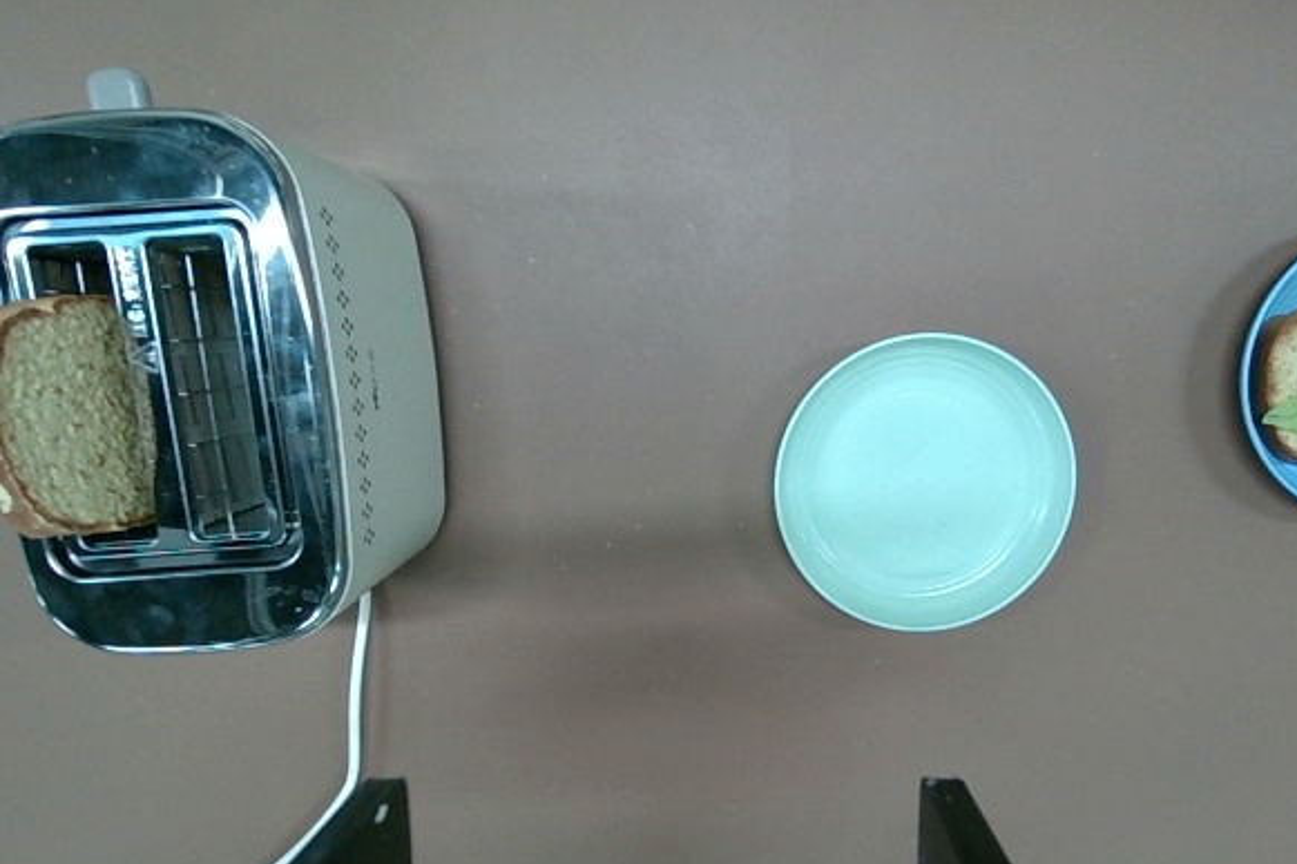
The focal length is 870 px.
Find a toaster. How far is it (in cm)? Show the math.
Position in the image: (260, 269)
Opposite edges: (197, 113), (247, 644)
Size in pixels = sqrt((247 - 197)**2 + (644 - 113)**2) = 533 px
Actual size ~ 24.2 cm
Depth = focal length * actual size / size in pixels = 870 * 24.2 / 533 = 39.5 cm
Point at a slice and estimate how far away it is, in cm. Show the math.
Position in the image: (77, 414)
Opposite edges: (78, 295), (78, 532)
Size in pixels = 532 - 295 = 237 px
Actual size ~ 10.6 cm
Depth = focal length * actual size / size in pixels = 870 * 10.6 / 237 = 38.9 cm
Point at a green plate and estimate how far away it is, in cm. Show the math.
Position in the image: (925, 472)
Opposite edges: (775, 482), (1074, 482)
Size in pixels = 1074 - 775 = 299 px
Actual size ~ 19.8 cm
Depth = focal length * actual size / size in pixels = 870 * 19.8 / 299 = 57.6 cm
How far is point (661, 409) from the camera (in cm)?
57.9
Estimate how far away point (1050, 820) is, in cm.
62.6
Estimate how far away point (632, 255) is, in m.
0.563
